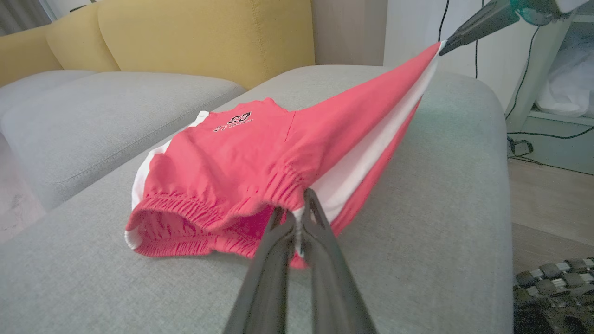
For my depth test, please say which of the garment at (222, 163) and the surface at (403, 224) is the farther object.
garment at (222, 163)

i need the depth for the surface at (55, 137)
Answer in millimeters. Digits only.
515

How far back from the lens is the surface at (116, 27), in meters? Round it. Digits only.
1.01

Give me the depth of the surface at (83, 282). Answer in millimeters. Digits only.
178

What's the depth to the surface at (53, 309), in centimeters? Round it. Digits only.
16

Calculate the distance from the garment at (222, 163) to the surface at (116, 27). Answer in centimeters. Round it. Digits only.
128

